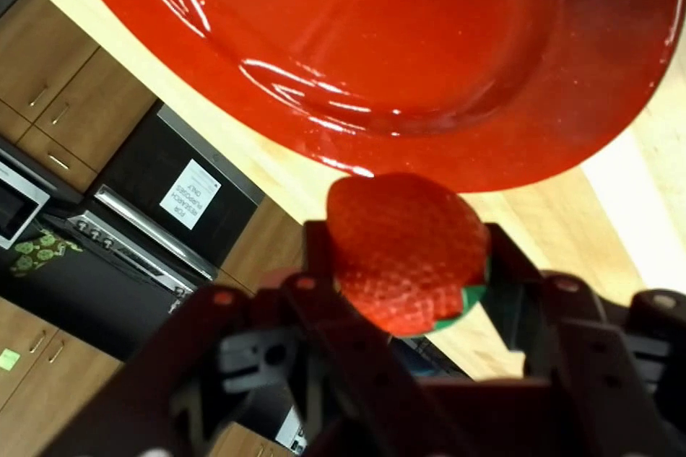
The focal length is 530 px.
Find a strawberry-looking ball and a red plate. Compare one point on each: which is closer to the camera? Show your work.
Strawberry-looking ball: pixel (408, 255), depth ≈ 13.9 cm
Red plate: pixel (379, 9), depth ≈ 22.1 cm
Compare the depths: 13.9 < 22.1
Closer: strawberry-looking ball
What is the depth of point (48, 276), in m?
2.649
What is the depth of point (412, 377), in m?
0.088
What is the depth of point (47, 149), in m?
2.301
